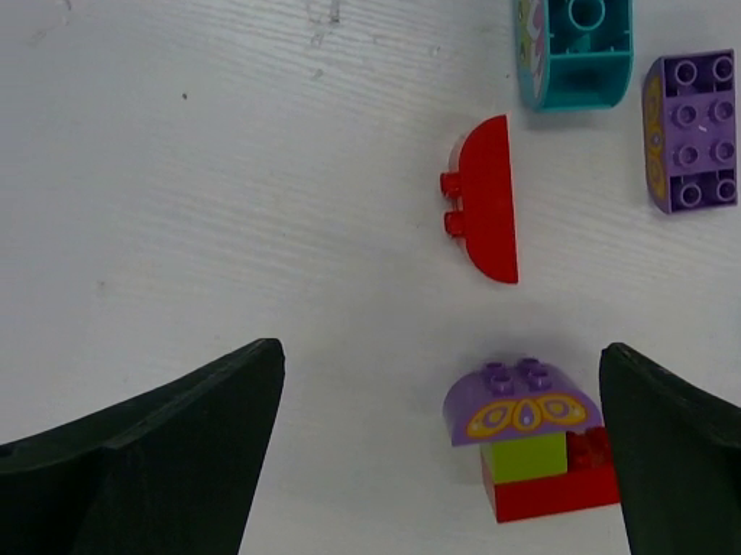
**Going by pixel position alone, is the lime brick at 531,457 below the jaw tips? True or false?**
true

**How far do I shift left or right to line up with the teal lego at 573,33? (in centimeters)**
4.5 centimeters right

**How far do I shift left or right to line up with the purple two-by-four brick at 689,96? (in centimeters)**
9.7 centimeters right

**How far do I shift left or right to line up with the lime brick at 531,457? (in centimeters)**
3.6 centimeters right

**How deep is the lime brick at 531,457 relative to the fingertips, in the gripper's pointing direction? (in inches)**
about 0.5 inches

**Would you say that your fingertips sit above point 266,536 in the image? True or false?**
true

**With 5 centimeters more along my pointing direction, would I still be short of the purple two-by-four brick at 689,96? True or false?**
true

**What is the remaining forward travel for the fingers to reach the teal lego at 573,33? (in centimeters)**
about 11.2 centimeters

